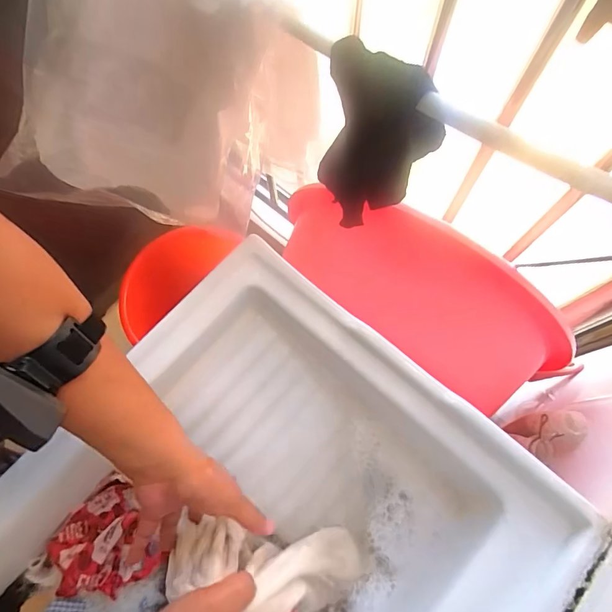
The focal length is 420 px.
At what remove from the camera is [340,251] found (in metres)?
0.618

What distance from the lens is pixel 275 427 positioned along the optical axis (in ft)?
1.820

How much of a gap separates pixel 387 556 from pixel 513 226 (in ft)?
1.515

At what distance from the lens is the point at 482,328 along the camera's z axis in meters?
0.594

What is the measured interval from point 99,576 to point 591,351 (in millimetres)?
868

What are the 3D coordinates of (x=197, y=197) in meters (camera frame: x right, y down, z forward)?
(-0.155, -0.155, 0.601)

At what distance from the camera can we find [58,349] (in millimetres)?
305

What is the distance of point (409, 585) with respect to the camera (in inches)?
19.83

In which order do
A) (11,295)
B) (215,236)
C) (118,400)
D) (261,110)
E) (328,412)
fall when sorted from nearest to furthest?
(11,295) → (118,400) → (261,110) → (328,412) → (215,236)

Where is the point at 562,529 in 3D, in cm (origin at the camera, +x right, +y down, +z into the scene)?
(25.6, 22.3, 42.1)

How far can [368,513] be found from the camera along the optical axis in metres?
0.527

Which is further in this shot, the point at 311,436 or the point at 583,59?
the point at 311,436

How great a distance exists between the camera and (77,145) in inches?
20.46

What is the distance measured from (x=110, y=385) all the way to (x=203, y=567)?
204 millimetres

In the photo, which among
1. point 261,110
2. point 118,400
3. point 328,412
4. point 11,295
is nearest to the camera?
point 11,295

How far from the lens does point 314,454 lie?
549 millimetres

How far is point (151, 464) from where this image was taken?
36.3 centimetres

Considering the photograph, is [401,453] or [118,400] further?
[401,453]

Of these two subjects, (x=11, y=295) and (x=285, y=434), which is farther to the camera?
(x=285, y=434)

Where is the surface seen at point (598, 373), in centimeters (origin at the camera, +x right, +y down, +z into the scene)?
(55.5, 12.9, 80.2)

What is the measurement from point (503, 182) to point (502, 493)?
0.378 m

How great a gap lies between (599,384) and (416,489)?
1.674 ft

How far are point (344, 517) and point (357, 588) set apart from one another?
7.7cm
